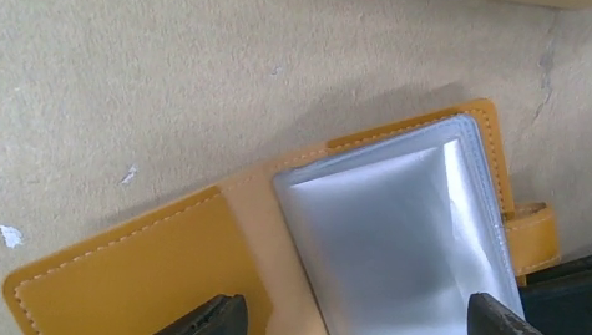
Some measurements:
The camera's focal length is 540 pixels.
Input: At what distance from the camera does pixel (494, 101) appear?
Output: Its depth is about 191 millimetres.
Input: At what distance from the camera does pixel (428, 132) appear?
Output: Its depth is about 155 millimetres.
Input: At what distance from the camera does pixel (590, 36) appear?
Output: Its depth is about 195 millimetres.
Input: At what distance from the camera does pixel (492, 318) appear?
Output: Its depth is about 111 millimetres.
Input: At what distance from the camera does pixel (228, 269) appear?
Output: Its depth is about 153 millimetres.
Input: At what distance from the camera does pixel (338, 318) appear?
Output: Its depth is about 167 millimetres.
